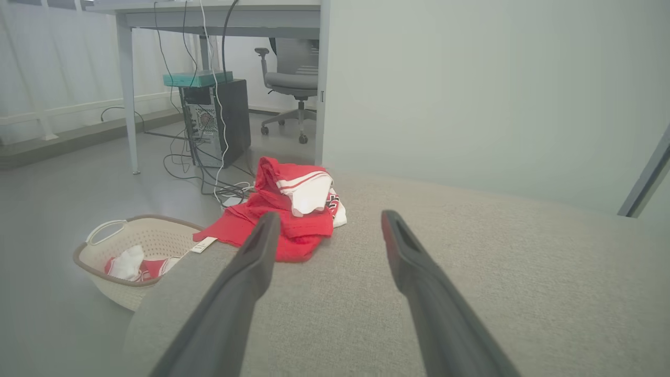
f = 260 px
So how far away from us is the garment at (293, 209) in this picture (inches)? Digits only. 13.8
Can you tell if point (109, 150) is more than 160 inches away from the camera? Answer yes or no. No.
Let me know the depth of point (569, 93). In inches, please. Digits only. 26.6
Distance of point (111, 93) from the lens (inches)? Digits only. 81.9
Length of the straight line joining the garment at (293, 209) and point (369, 30) (inches)? Digits only. 26.3
Which one's nearer, point (332, 136) or point (369, 30)? point (369, 30)
